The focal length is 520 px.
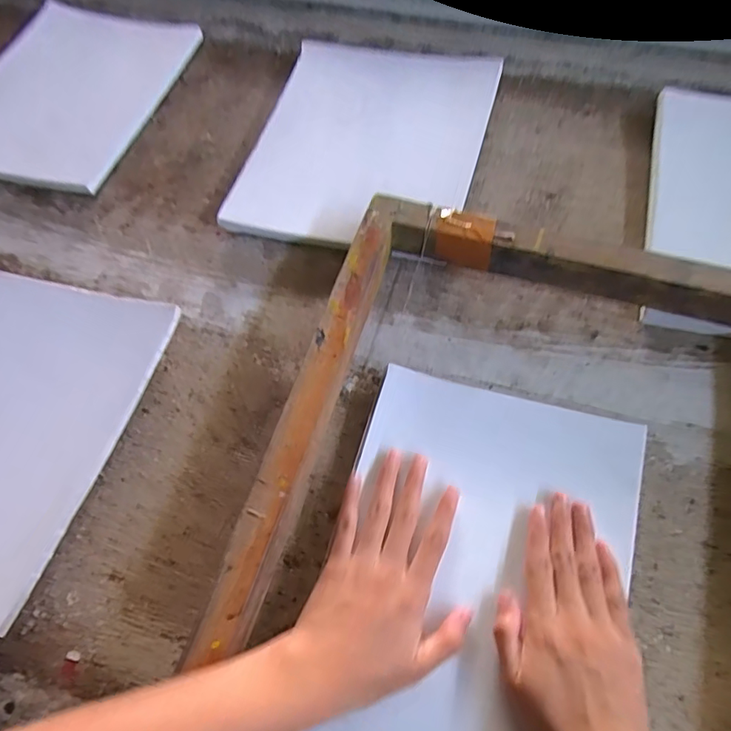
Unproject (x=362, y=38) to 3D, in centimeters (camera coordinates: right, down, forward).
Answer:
(-0.3, -40.9, 64.8)

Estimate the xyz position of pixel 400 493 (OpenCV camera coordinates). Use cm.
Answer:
(2.6, 9.3, 37.7)

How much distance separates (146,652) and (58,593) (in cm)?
8.1

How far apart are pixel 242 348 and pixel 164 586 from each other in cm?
19.8

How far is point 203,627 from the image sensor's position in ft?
1.034

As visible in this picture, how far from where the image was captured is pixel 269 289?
48.7 centimetres

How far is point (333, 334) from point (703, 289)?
0.293 meters

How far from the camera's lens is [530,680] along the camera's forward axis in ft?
1.004

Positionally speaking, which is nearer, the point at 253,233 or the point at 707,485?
the point at 707,485

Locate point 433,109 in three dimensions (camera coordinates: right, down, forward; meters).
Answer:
(0.075, -0.280, 0.569)

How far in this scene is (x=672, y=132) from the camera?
20.32 inches

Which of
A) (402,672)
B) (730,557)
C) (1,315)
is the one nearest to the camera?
(402,672)

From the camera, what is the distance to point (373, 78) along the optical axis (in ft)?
1.935

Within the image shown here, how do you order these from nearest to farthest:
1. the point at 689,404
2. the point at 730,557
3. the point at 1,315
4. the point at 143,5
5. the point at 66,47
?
the point at 730,557 → the point at 689,404 → the point at 1,315 → the point at 66,47 → the point at 143,5

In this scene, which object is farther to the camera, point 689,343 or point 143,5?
point 143,5

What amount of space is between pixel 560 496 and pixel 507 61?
19.85 inches

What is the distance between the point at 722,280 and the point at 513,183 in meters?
0.215

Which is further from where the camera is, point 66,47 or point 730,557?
point 66,47

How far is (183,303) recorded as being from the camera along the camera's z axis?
485 millimetres

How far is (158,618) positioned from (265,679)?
0.408ft

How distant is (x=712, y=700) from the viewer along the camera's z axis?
1.067 feet

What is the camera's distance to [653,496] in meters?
0.387

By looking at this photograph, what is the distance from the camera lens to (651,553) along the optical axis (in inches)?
14.50
